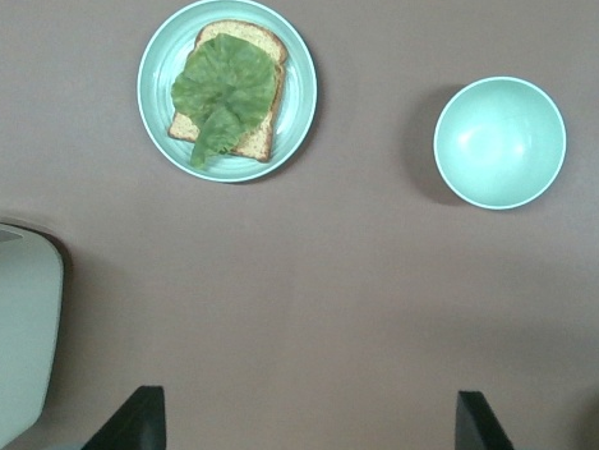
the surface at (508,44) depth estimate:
532 millimetres.
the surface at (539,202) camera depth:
542 millimetres.
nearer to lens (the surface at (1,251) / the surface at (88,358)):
The surface at (1,251).
